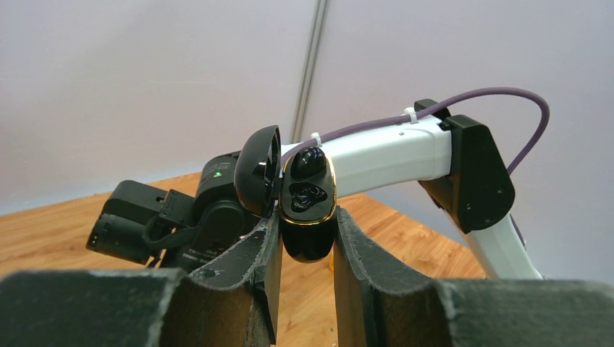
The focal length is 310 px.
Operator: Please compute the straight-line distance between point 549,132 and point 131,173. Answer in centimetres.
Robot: 93.8 cm
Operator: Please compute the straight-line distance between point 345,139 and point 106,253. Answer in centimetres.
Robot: 23.9 cm
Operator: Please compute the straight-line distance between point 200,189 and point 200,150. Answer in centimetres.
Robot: 61.4 cm
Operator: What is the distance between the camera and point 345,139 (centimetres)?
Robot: 29.8 cm
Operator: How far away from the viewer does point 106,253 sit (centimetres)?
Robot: 27.4 cm
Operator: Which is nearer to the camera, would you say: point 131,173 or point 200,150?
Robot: point 131,173
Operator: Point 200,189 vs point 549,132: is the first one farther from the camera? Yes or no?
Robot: no
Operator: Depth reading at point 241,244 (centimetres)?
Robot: 9.3 cm
